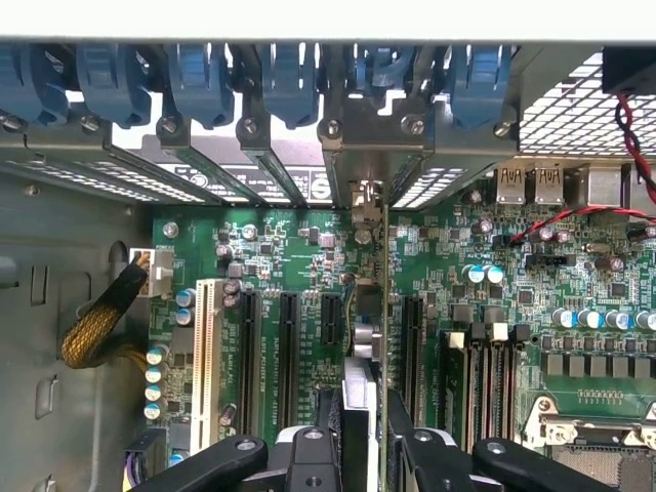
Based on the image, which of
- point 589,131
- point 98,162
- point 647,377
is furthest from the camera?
point 647,377

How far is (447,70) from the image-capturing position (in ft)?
0.294

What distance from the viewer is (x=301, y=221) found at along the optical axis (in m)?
0.210

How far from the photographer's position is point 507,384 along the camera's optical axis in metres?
0.198

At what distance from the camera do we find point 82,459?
17.2cm

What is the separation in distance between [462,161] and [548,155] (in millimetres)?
90

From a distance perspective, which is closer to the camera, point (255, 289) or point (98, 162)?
point (98, 162)

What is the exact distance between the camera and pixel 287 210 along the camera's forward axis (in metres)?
0.210

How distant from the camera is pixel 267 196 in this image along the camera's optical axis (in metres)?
0.190

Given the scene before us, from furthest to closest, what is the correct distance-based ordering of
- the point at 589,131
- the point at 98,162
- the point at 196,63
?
the point at 589,131, the point at 98,162, the point at 196,63

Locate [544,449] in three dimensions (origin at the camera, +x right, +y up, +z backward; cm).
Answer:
(10.9, -9.9, -19.9)

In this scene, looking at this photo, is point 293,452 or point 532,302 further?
point 532,302

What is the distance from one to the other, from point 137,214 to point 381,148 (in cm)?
15.8

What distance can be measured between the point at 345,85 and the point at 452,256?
13.1 cm

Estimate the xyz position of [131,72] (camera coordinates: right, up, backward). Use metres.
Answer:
(-0.044, 0.040, -0.089)

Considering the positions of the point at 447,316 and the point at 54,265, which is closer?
the point at 54,265

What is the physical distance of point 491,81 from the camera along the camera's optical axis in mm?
83

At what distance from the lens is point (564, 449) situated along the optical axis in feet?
0.648

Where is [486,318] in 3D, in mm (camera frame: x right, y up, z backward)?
(79, -34, -200)

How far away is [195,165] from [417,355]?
0.139 meters

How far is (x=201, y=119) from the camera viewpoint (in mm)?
92

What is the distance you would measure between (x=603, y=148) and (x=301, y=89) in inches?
5.31

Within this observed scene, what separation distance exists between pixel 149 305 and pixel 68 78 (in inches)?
5.45
